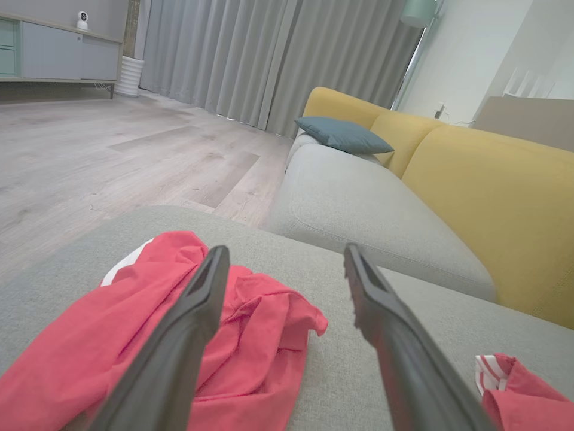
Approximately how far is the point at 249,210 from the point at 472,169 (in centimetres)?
92.9

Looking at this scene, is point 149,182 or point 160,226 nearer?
point 160,226

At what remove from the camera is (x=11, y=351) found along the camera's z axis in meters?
0.198

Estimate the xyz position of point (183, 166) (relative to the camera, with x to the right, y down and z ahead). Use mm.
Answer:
(-592, -281, 1676)

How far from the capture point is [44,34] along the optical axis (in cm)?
176.0

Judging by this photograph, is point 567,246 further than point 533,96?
No

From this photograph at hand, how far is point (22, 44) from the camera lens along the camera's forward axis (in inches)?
64.72

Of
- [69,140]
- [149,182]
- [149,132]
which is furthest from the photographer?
[149,132]

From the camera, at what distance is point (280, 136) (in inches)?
141.43

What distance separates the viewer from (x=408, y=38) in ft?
10.610

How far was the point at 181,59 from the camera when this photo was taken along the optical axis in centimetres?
347.9

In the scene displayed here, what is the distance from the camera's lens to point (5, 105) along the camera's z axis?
5.487ft

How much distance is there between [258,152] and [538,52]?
1.890 meters

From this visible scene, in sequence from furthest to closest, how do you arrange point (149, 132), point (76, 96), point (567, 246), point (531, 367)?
point (76, 96) > point (149, 132) > point (567, 246) > point (531, 367)

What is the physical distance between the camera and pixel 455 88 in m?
2.030

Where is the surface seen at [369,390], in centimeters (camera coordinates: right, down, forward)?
(7.3, 15.4, 24.8)

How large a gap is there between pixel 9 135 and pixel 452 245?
6.218ft

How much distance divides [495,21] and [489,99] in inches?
23.21

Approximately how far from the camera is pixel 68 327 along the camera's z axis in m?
0.188

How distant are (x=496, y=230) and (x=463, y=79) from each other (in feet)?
5.326

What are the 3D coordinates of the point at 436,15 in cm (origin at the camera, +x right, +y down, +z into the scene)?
(148.4, -198.0, 291.5)

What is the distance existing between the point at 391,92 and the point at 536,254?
3230 millimetres

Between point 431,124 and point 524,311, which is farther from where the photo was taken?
point 431,124
